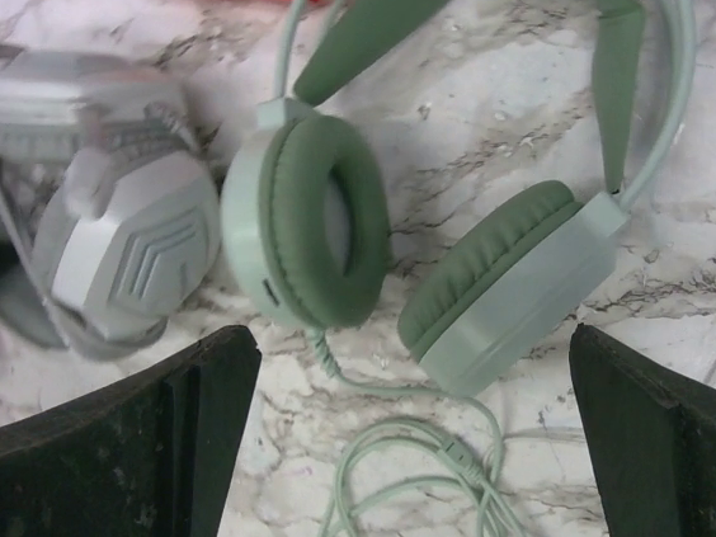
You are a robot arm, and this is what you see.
**Question:** How far back from the lens is the mint-green headset at (320,222) (mm)?
**Answer:** 235 mm

**Question:** Give me the depth of the spot at pixel (691,287). (Unit: mm)
**Answer:** 247 mm

**Question:** Pick the farther one: the spot at pixel (342,269) or the spot at pixel (3,357).
**Answer:** the spot at pixel (3,357)

**Question:** What's the depth to the spot at pixel (361,51) (mm)?
**Answer:** 265 mm

